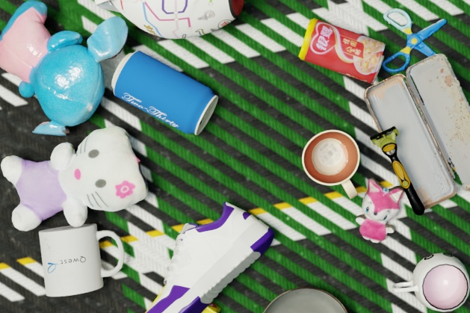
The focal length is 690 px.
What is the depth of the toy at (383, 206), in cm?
108.3
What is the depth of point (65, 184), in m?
1.004
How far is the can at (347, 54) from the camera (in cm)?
106.2
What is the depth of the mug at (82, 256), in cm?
105.4
